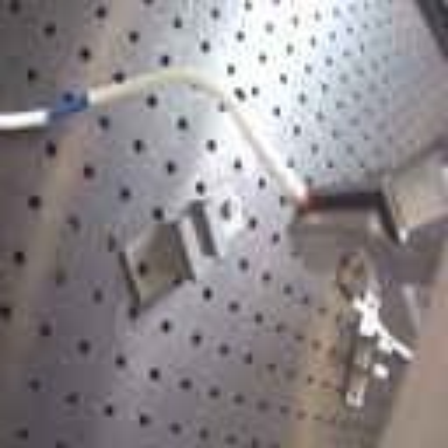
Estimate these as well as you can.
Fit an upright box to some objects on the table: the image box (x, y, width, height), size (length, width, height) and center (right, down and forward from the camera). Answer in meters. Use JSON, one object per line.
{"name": "gray metal bracket", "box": [122, 182, 123, 122], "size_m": [0.087, 0.033, 0.028], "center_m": [-0.018, 0.007, 0.230]}

